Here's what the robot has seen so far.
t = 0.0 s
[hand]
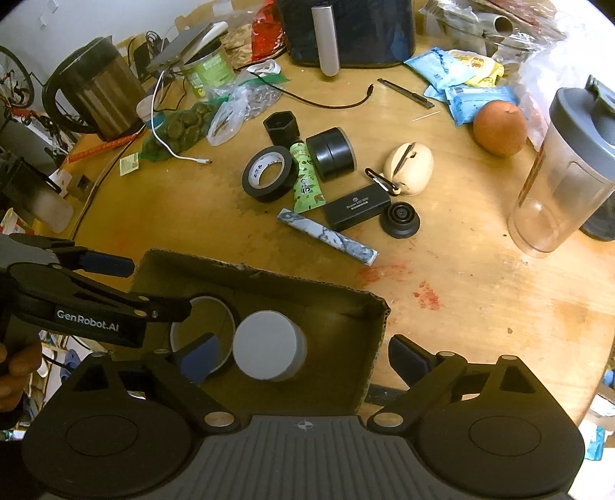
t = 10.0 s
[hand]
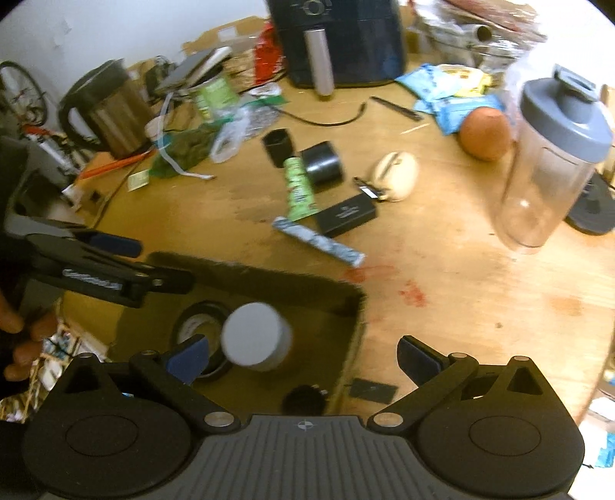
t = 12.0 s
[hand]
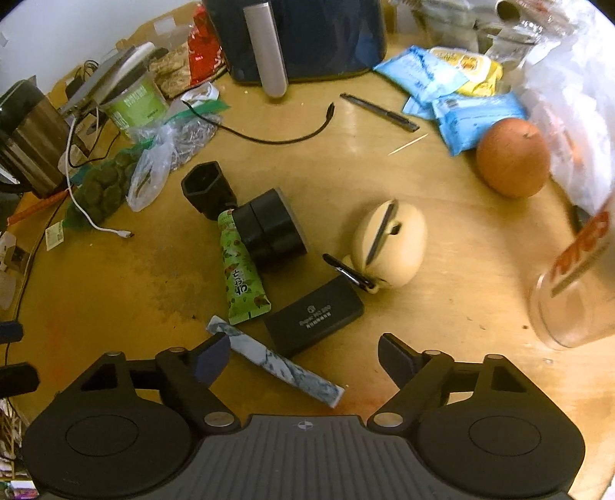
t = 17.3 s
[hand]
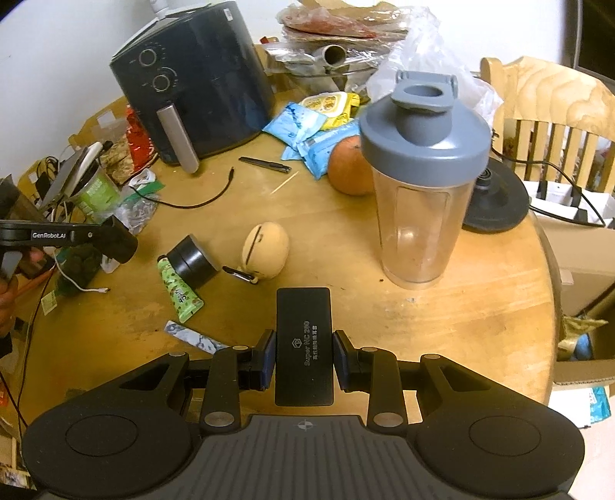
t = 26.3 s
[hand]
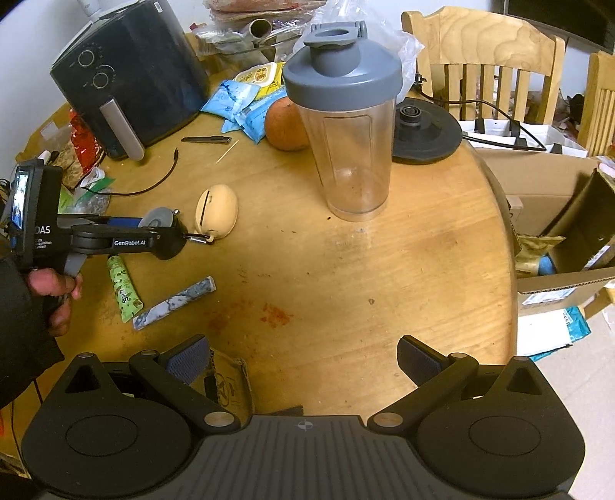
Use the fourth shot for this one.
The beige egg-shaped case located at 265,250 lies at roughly 28.9 cm from the camera.
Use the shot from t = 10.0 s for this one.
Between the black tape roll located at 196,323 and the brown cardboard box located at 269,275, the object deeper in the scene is the black tape roll.
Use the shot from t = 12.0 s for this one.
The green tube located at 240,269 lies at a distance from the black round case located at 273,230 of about 4.3 cm.
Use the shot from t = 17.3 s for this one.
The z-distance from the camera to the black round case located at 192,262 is 27.9 cm.
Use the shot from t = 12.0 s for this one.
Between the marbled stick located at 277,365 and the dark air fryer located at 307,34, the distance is 35.3 cm.
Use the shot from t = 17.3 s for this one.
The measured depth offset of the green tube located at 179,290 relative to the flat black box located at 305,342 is 15.2 cm.
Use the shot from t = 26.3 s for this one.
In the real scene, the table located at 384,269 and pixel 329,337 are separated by 9.0 cm, point to point.
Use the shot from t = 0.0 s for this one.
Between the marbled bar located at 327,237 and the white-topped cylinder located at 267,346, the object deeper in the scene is the marbled bar.
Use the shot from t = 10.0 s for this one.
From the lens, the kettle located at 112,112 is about 45.6 cm away.
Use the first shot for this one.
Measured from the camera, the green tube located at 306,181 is 31.4 cm away.
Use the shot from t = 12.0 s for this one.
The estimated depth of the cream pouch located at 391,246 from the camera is 17.7 cm.
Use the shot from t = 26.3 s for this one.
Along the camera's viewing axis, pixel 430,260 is 28.9 cm out.
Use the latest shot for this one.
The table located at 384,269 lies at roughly 28.6 cm from the camera.
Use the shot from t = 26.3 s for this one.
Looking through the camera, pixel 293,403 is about 23.3 cm away.
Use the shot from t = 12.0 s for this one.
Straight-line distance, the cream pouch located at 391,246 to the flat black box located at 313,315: 6.8 cm.
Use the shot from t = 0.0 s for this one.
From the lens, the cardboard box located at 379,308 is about 19.8 cm away.
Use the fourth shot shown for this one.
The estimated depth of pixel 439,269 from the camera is 25.7 cm.
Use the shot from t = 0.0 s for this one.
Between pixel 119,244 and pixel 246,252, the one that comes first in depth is pixel 246,252.
